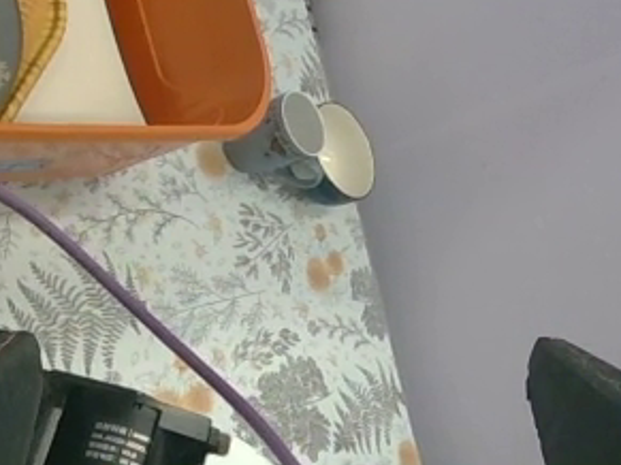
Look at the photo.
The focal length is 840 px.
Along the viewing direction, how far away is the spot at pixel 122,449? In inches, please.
The depth is 13.7 in.
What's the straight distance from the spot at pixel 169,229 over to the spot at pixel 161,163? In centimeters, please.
Around 6.4 cm.
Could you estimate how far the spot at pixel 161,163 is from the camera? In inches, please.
That's 30.6 in.
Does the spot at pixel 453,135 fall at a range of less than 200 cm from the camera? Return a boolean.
True
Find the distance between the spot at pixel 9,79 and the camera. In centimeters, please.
57.0 cm or so.
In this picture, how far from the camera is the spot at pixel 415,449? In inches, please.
It's 38.5 in away.
